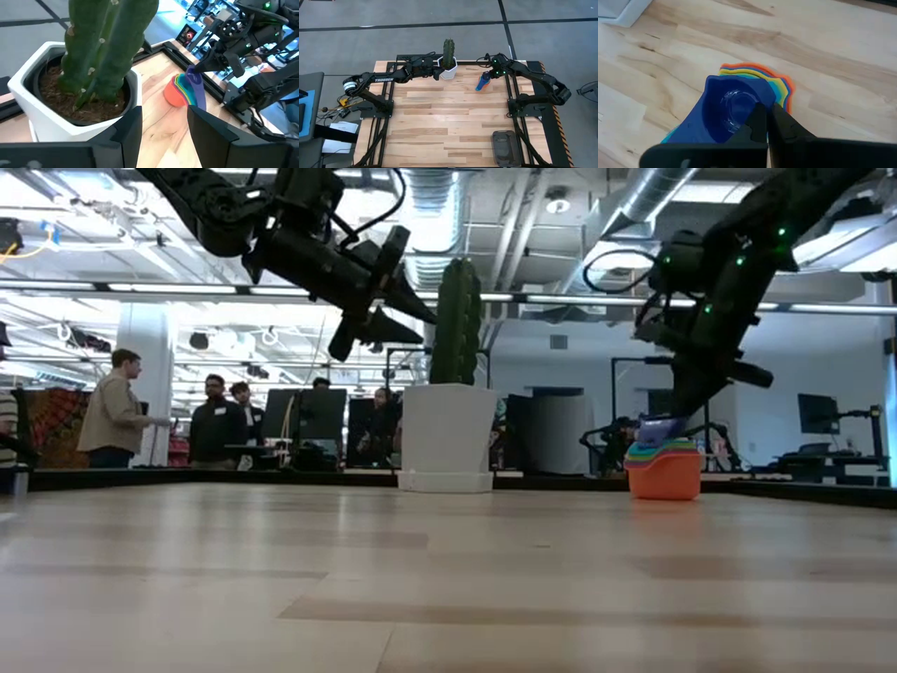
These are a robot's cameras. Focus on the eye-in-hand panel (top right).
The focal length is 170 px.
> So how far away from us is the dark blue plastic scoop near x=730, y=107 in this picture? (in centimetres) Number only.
12.9
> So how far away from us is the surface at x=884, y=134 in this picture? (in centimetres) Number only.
17.9
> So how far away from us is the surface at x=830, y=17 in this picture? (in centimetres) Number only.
19.8
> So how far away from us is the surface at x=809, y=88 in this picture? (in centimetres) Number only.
19.7
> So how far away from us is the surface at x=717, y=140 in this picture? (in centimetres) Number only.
11.6
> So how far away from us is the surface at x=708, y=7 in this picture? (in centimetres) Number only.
23.3
